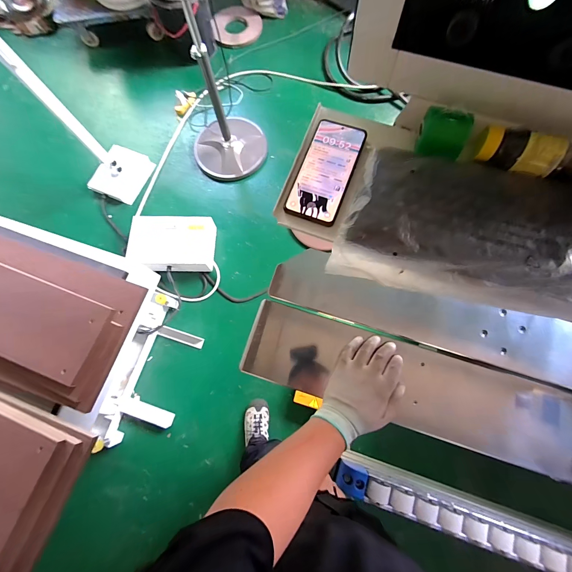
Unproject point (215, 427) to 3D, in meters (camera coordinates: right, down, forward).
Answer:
(-0.346, 0.698, 1.430)

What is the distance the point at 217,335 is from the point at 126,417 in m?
0.56

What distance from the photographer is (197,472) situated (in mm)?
1366

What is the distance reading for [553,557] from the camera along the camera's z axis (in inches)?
17.56

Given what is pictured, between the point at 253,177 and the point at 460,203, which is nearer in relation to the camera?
the point at 460,203

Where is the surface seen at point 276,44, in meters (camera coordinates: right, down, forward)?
(-0.072, -1.850, 2.140)

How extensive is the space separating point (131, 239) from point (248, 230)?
2.032ft

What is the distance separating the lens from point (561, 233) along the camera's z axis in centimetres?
35.9

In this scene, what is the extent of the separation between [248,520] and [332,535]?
0.16 metres

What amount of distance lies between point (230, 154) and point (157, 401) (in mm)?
1454

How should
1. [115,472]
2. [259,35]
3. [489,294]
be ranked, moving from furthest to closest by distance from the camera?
[259,35] > [115,472] > [489,294]

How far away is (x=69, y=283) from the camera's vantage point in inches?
23.86

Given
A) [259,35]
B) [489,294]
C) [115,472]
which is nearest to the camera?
[489,294]

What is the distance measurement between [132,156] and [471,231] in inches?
77.92

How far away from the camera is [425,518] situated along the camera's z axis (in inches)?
18.17

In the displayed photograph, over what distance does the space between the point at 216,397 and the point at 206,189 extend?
1.22 metres

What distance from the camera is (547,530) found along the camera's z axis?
0.50 meters

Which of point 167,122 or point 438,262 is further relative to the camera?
point 167,122

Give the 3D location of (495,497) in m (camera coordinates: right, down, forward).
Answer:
(0.876, 0.879, 1.200)

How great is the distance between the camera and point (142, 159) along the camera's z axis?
69.81 inches

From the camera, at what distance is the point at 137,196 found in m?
1.75

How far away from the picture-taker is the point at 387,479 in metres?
0.49

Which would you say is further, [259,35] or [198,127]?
[259,35]
